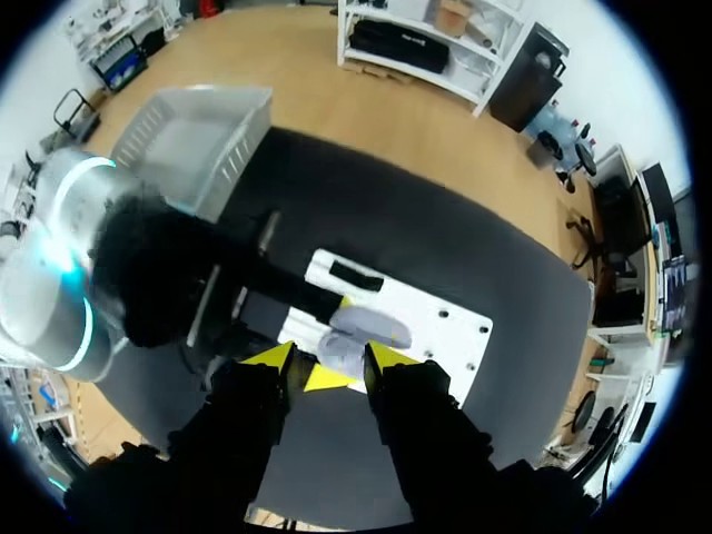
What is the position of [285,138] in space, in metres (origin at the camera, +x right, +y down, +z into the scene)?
(-0.097, -0.213, 0.366)

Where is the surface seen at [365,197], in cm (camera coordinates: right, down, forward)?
(3.7, -9.5, 34.8)

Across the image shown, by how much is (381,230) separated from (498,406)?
37.4 centimetres

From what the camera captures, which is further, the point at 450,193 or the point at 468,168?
the point at 468,168

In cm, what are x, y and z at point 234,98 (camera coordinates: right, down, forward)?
(-19.4, -29.4, 32.1)

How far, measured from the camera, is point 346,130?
1.28 meters

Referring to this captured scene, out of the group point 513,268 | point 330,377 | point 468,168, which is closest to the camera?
point 330,377

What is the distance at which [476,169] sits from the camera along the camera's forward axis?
1258 millimetres

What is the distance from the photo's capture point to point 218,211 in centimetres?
32.5

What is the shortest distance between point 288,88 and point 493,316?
179.3cm

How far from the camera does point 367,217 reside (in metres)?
0.34

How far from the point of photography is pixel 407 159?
1.25 meters

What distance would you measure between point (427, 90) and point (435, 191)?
167.9cm

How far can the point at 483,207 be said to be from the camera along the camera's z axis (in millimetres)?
358

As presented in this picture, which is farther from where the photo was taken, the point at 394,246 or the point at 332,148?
the point at 332,148

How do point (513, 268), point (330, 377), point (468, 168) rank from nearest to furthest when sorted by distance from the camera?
point (330, 377) → point (513, 268) → point (468, 168)

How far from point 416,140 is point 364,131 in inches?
13.00

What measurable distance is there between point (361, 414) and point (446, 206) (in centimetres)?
34.6

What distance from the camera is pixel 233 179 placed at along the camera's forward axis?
1.072ft

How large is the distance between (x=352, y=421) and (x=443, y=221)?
33.1 cm

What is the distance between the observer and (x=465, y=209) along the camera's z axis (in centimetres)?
35.3

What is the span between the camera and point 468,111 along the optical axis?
1376 mm

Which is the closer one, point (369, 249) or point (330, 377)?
point (330, 377)
